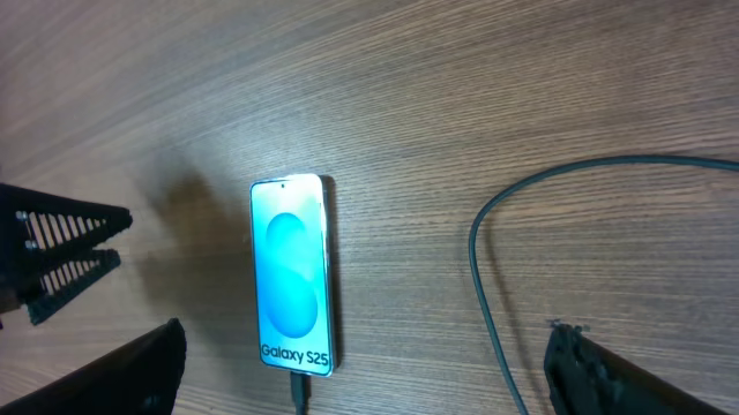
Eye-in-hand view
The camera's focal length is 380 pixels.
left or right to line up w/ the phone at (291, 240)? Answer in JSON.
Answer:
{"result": "left"}
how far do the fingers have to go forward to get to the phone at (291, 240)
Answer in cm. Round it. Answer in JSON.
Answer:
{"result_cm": 17}
